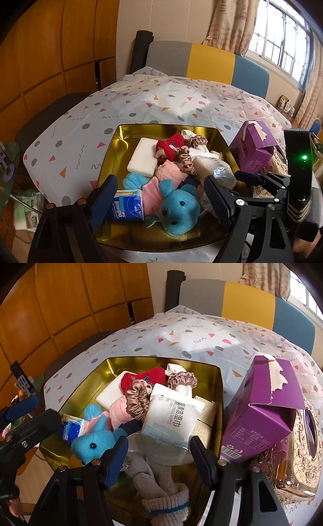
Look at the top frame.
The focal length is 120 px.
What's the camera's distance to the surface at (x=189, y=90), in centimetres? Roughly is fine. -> around 62 cm
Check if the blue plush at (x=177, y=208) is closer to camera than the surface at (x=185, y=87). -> yep
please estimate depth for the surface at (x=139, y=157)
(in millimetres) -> around 273 mm
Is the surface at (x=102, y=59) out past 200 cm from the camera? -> nope
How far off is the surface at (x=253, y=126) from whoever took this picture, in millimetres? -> around 228 mm
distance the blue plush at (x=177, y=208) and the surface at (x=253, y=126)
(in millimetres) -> around 243 mm
